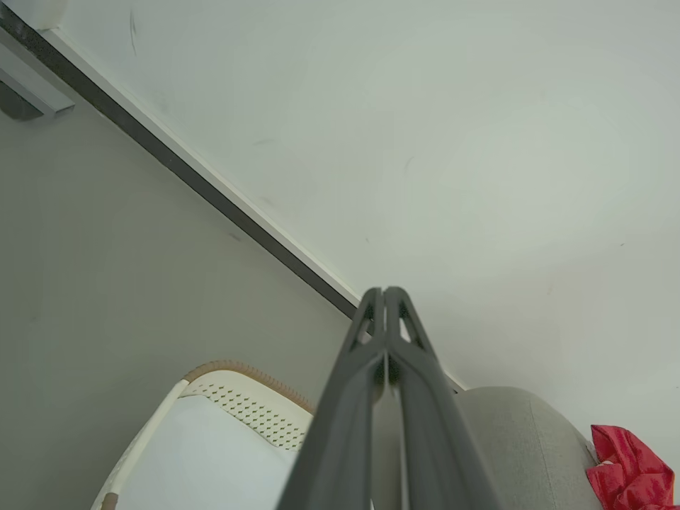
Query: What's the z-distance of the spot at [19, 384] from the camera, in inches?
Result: 16 in, roughly.
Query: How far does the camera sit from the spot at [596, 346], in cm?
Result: It's about 78 cm away.
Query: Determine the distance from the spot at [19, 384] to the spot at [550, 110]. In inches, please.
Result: That's roughly 30 in.
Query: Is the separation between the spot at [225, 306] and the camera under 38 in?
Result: Yes
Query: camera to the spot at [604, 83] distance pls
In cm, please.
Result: About 46 cm.
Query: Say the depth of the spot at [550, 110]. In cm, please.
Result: 50 cm.
